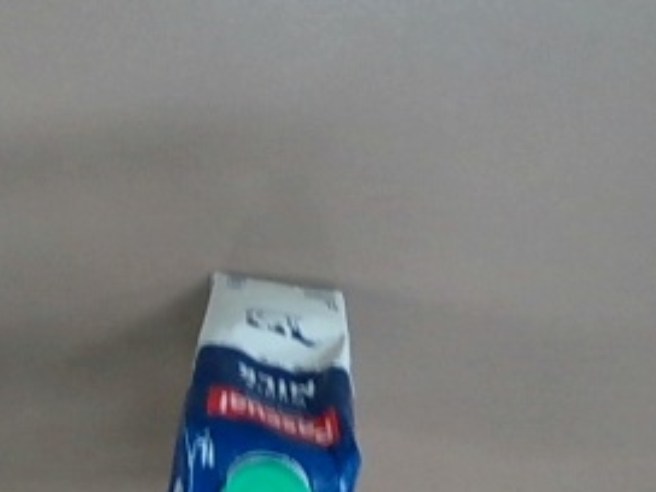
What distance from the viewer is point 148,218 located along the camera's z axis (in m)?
0.522

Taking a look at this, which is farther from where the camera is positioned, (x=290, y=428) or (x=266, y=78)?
(x=266, y=78)

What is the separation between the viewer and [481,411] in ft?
1.852

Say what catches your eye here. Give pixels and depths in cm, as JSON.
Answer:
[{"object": "milk", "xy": [266, 464], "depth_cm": 34.4}]

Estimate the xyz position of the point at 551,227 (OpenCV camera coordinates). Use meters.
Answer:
(0.126, -0.009, 0.542)

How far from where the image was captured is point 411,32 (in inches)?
20.11

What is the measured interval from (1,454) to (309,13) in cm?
31.4

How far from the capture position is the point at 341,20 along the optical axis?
507 millimetres

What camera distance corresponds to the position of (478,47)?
0.516 metres

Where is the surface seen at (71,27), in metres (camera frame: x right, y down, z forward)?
(-0.136, -0.114, 0.496)

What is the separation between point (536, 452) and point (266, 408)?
25.6cm

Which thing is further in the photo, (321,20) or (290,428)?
(321,20)

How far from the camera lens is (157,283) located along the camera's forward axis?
1.740 feet

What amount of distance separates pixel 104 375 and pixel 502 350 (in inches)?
9.27

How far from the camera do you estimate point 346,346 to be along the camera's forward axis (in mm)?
458

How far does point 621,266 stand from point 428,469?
16.6 centimetres

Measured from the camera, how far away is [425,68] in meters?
0.516

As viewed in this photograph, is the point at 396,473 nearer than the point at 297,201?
No
